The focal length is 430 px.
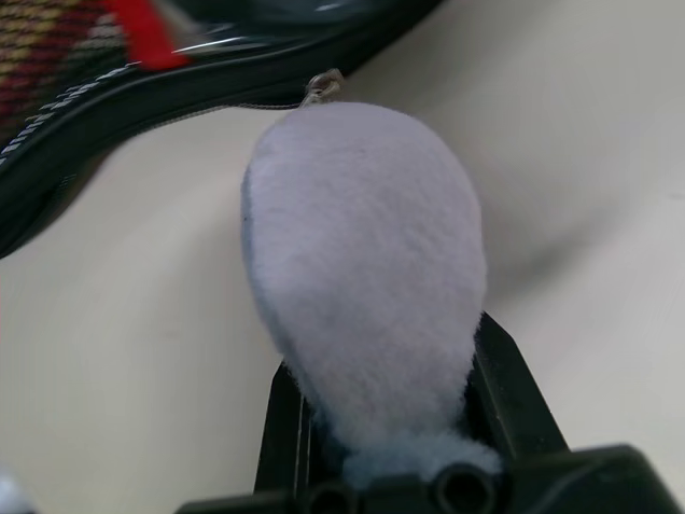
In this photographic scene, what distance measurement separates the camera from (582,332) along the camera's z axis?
140 mm

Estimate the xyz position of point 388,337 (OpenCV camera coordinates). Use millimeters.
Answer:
(7, 12, 61)

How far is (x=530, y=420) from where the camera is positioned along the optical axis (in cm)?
5.9

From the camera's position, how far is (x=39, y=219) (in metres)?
0.137

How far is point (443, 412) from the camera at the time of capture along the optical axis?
63 millimetres

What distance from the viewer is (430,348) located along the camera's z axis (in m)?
0.063

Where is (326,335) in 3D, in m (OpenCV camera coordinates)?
(-0.002, 0.011, 0.060)

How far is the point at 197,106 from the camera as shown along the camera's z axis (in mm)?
129

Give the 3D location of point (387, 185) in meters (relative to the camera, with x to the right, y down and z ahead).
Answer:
(0.007, -0.011, 0.065)

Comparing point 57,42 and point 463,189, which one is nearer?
point 463,189

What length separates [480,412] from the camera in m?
0.061

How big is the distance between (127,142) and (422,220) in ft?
0.356

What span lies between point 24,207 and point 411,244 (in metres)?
0.135

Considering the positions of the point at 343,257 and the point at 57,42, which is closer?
the point at 343,257

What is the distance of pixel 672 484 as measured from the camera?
0.461 feet

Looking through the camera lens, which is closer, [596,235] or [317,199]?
[317,199]

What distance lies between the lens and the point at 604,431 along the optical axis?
13.9 centimetres

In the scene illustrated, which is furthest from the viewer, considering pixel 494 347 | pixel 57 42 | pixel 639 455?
pixel 57 42

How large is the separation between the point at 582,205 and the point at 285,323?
0.122 m

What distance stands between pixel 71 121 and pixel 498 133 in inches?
5.26

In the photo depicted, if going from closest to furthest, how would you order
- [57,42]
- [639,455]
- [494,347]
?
[639,455] < [494,347] < [57,42]

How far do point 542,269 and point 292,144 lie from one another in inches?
4.12

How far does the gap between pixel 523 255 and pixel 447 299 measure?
87 mm
